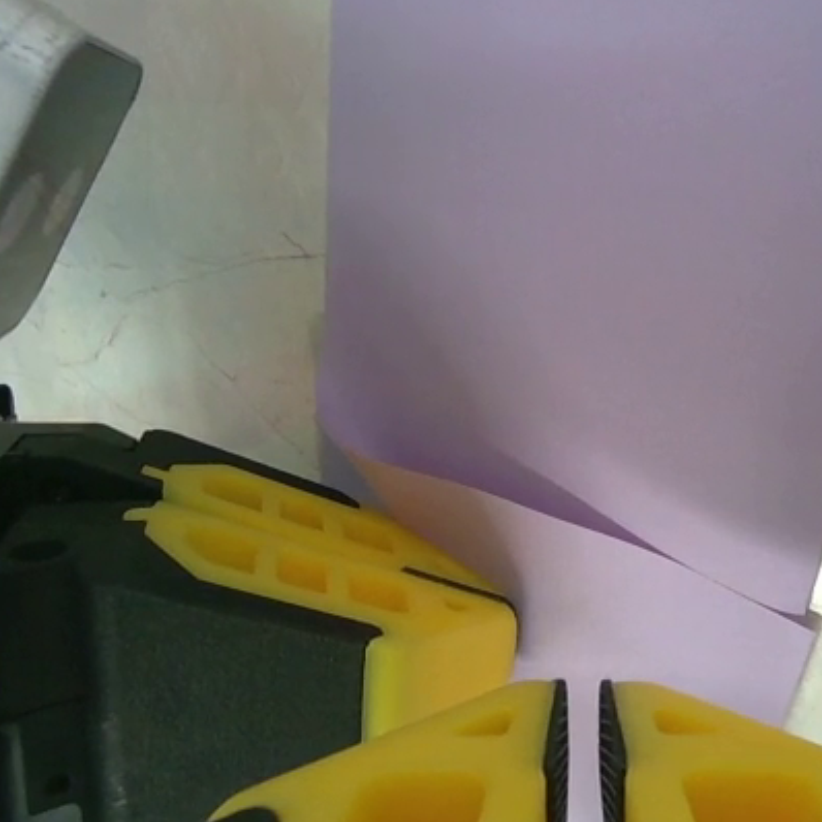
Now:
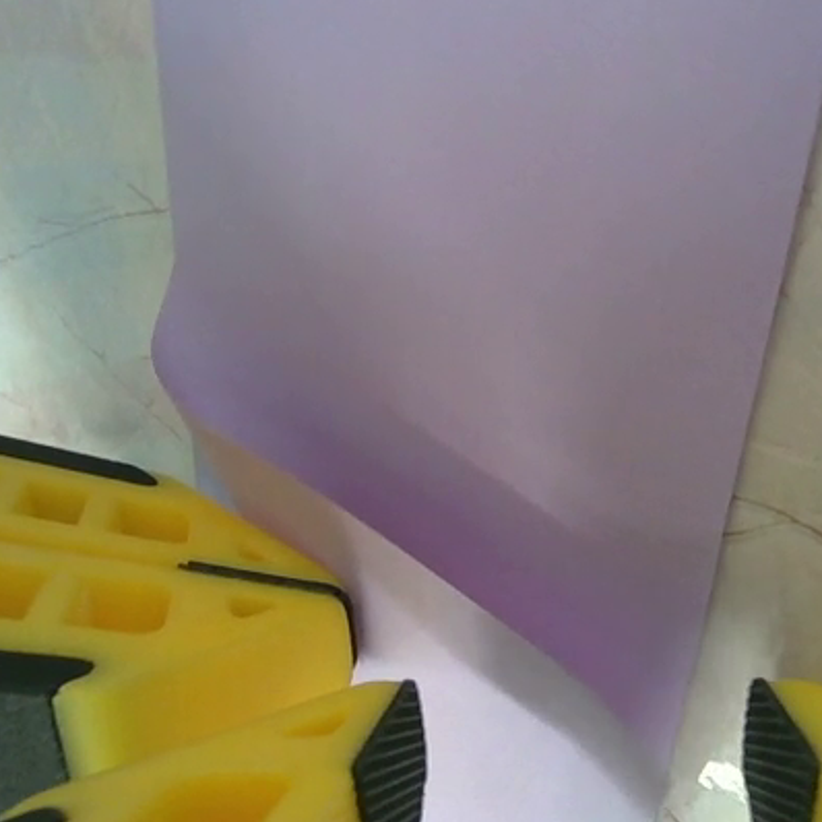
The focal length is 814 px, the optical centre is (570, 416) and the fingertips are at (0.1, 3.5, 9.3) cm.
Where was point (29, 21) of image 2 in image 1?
[204, 88]
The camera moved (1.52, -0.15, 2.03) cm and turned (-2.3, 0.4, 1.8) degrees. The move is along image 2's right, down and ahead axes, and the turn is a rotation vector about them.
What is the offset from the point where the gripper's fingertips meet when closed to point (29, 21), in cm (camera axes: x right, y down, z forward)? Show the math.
Match in image 1: (204, 88)
Lens distortion: small
With the camera's turn undone = (204, 88) rotated by (2.3, -0.4, -1.8) degrees = (180, 60)
Disparity in x = 180 - 29 = 151 px
Pixels from centre = 180 - 570 = -390 px
Depth = (focal length × move right - pixels from centre × move ahead) / disparity = (814 × 1.52 - (-390) × 2.03) / 151 = (1237.28 - (-791.7)) / 151 = 2028.98 / 151 = 13.4 cm
Right of the camera = (x - centre x) × depth / focal length = (29 - 570) × 13.4 / 814 = -8.9 cm
Down from the camera = (y - centre y) × depth / focal length = (21 - 416) × 13.4 / 814 = -6.5 cm
From the fingertips = (right, down, depth) - fingertips = (-8.9, -6.5, 13.4) - (0.1, 3.5, 9.3) = (-9.0, -10.0, 4.1) cm
Is that point where the fingertips would close? no
